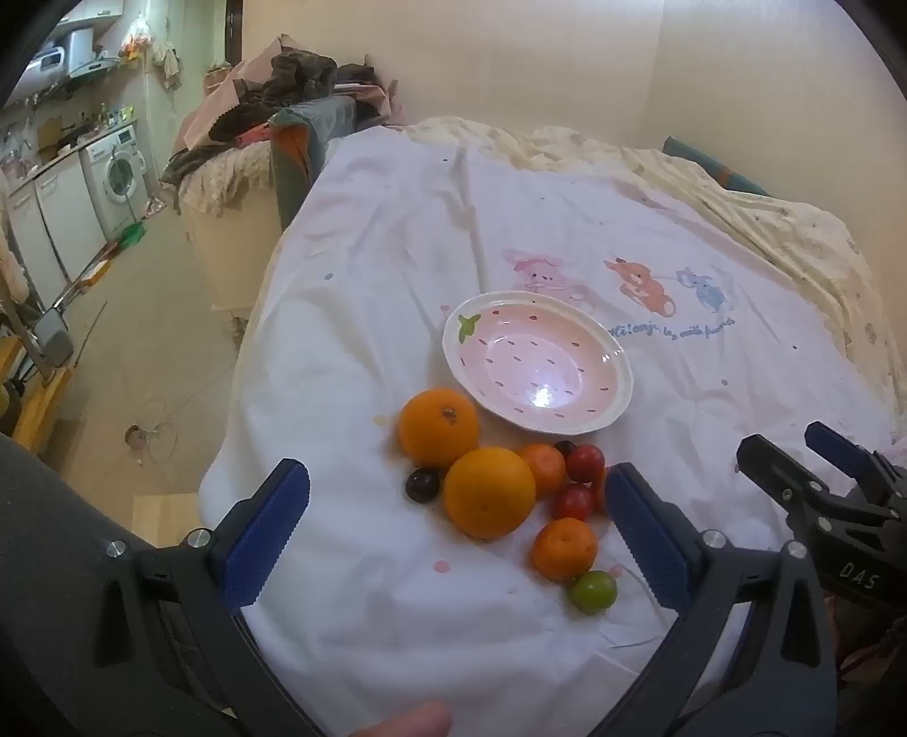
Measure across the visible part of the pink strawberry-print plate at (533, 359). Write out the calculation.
Physical size ~ 19.8 cm
Edge pixels: (449, 315), (625, 408)
Size in the image = sqrt((625 - 449)**2 + (408 - 315)**2) = 199 px
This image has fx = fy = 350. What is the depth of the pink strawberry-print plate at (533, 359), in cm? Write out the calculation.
Distance = focal length * physical size / size in the image = 350 * 19.8 / 199 = 34.8 cm
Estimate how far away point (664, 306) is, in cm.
45.9
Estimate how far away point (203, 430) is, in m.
0.749
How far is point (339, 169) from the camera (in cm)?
47.8
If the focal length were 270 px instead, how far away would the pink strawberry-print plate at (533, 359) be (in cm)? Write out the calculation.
Distance = focal length * physical size / size in the image = 270 * 19.8 / 199 = 26.9 cm
